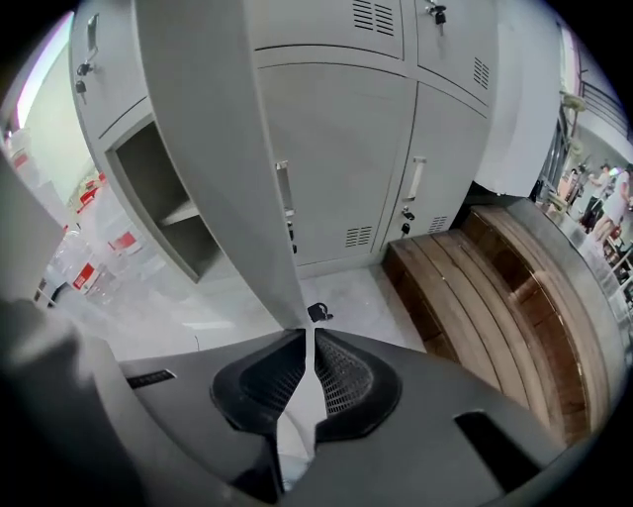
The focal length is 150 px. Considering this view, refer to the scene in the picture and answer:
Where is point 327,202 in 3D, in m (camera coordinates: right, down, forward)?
(0.024, -0.105, 0.294)

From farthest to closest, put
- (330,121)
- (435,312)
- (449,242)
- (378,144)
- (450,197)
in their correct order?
(449,242) → (450,197) → (435,312) → (378,144) → (330,121)

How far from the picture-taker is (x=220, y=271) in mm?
412

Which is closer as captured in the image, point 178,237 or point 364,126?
point 364,126

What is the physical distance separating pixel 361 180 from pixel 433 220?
30.7 centimetres

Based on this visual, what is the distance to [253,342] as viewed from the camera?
8.1cm

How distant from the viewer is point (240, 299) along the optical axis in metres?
0.418

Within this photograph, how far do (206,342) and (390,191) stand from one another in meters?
0.617

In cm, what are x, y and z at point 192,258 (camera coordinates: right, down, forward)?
(-38.9, 1.6, 39.2)

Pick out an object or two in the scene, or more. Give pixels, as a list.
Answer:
- low wooden bench [505, 296]
- door [217, 150]

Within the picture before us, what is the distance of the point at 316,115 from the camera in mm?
176

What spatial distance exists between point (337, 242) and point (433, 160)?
305 millimetres

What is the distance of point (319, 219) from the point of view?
12.65 inches

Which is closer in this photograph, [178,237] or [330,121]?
[330,121]

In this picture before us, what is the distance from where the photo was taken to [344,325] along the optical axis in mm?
366

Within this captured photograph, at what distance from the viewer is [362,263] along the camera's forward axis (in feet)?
1.561

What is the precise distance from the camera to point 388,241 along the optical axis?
1.375 ft

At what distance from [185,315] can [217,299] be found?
133 millimetres
